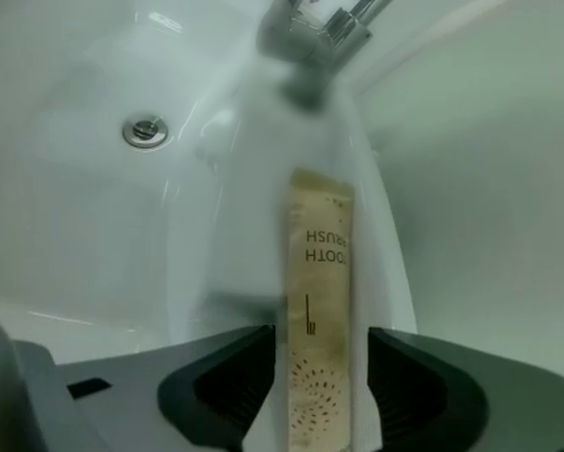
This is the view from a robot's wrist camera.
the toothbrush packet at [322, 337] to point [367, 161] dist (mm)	135
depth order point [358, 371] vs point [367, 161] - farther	point [367, 161]
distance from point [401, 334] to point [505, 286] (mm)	197
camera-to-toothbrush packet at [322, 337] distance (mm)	92
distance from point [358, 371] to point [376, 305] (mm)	39
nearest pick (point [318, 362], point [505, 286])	point [318, 362]
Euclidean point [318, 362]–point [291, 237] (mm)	67
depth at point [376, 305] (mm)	101
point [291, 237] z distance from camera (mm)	110
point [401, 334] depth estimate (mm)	70
